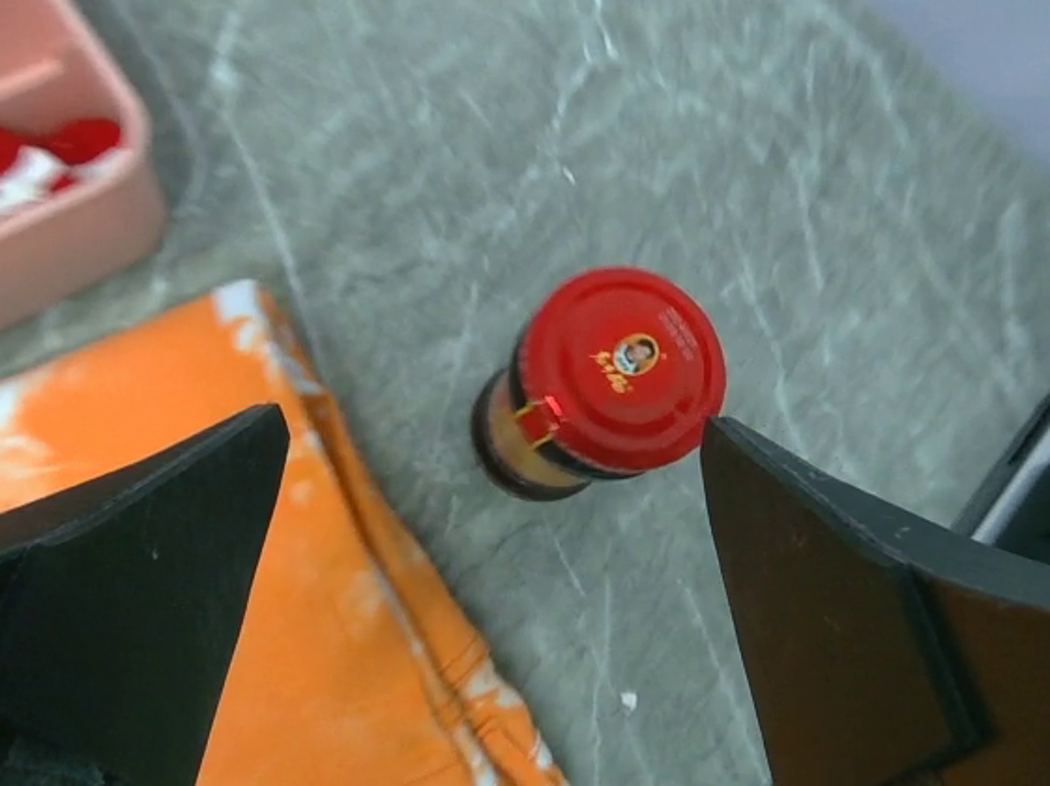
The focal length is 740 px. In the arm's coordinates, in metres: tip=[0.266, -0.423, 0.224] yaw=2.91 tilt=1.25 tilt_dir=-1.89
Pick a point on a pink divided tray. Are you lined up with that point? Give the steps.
Pink divided tray: at (14, 57)
Where the gripper would land, going straight down: (409, 524)
Gap right in the picture ≈ -0.197 m
Gap up in the picture ≈ 0.202 m
Picture right, in the arm's axes = (cos(yaw), sin(yaw)) = (cos(2.91), sin(2.91)) = (-0.973, 0.230)
Picture up, in the arm's axes = (-sin(yaw), cos(yaw)) = (-0.230, -0.973)
Move = gap right × picture right + gap up × picture up = -0.197 × (-0.973, 0.230) + 0.202 × (-0.230, -0.973) = (0.145, -0.242) m
New position = tip + move = (0.266, -0.423) + (0.145, -0.242) = (0.411, -0.665) m
Length of the move = √(0.145² + (-0.242)²) = 0.282 m
Lined up (within 0.02 m)? 0.282 ≥ 0.02, so no
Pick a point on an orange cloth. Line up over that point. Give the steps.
Orange cloth: at (364, 682)
Where the gripper would land, going straight down: (409, 524)
Gap right in the picture ≈ -0.014 m
Gap up in the picture ≈ -0.061 m
Picture right, in the arm's axes = (cos(yaw), sin(yaw)) = (cos(2.91), sin(2.91)) = (-0.973, 0.230)
Picture up, in the arm's axes = (-sin(yaw), cos(yaw)) = (-0.230, -0.973)
Move = gap right × picture right + gap up × picture up = -0.014 × (-0.973, 0.230) + (-0.061) × (-0.230, -0.973) = (0.028, 0.056) m
New position = tip + move = (0.266, -0.423) + (0.028, 0.056) = (0.294, -0.367) m
Length of the move = √(0.028² + 0.056²) = 0.063 m
Already lined up (within 0.02 m)? 0.063 ≥ 0.02, so no
